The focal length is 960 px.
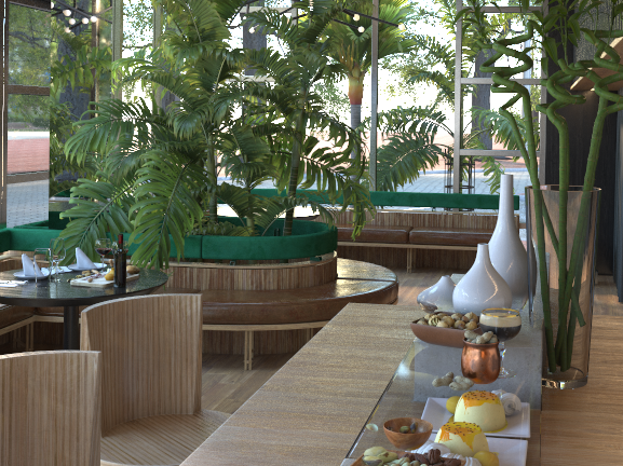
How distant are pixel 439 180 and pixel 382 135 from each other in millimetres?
844

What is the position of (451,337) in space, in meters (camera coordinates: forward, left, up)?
(2.28, -0.33, -0.24)

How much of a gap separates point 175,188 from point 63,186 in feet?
3.54

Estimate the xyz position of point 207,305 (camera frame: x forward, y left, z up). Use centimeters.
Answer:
(657, 68, -48)

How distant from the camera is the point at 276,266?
702 centimetres

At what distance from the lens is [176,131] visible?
6903 millimetres

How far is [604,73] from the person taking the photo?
5959 mm

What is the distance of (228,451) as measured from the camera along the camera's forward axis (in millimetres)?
2090

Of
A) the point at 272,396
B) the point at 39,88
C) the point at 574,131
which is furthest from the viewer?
the point at 574,131

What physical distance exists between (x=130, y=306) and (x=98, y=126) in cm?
424

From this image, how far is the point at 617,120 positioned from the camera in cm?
1014

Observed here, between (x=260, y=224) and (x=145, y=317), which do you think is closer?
(x=145, y=317)

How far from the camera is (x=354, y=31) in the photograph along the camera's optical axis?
10.9m

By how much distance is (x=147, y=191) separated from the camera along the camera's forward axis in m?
6.81

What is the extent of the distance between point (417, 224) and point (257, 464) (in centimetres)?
896

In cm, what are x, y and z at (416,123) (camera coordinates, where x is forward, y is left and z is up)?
(1090, -120, 125)

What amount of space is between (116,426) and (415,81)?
8.11 meters

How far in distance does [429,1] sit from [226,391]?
6.06m

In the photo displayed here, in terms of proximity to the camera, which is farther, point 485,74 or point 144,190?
point 485,74

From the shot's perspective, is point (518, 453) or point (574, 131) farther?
point (574, 131)

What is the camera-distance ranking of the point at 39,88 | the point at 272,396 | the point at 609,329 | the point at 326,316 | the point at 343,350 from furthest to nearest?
the point at 39,88 → the point at 326,316 → the point at 609,329 → the point at 343,350 → the point at 272,396

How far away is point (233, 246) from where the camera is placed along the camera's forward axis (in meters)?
6.99

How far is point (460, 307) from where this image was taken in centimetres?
245
